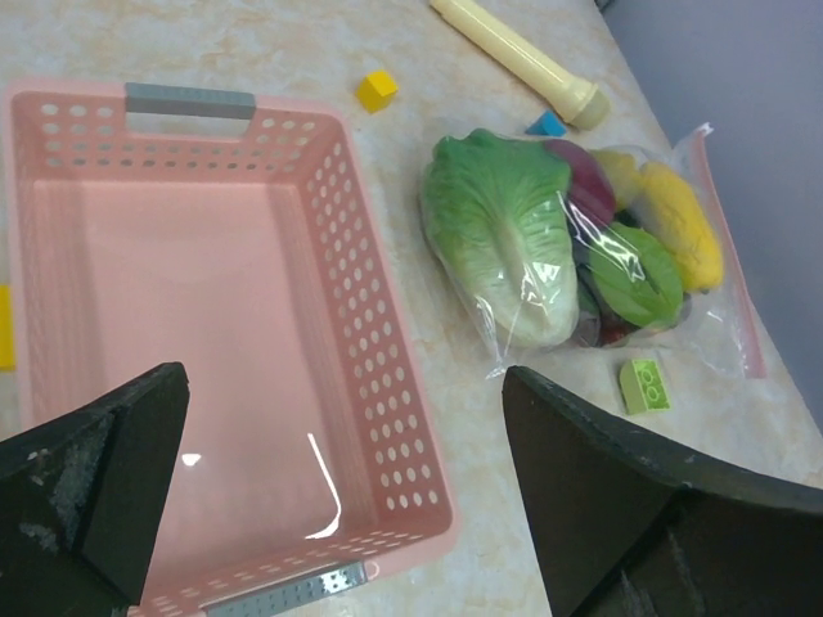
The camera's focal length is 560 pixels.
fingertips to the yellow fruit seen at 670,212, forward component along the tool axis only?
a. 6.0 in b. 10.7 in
b
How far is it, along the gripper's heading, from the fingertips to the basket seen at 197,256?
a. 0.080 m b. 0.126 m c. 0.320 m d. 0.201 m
d
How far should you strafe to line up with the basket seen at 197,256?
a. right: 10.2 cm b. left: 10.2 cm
b
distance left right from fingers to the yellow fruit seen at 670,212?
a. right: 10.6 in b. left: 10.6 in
a
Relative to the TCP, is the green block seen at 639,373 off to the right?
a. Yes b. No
a
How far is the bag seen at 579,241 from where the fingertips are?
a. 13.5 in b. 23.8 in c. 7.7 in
a
